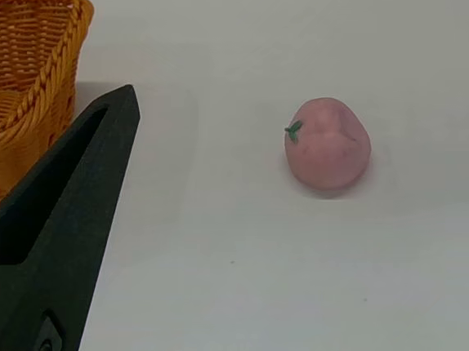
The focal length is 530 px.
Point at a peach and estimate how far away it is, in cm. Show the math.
Location: (328, 142)
Opposite edges: (304, 103), (348, 190)
Apparent span = √((348 - 304)² + (190 - 103)²) = 97 px
Actual span ≈ 8.5 cm
Depth = focal length · actual span / apparent span = 530 · 8.5 / 97 = 46.4 cm
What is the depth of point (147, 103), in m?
0.558
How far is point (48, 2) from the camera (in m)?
0.522
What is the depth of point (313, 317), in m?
0.381
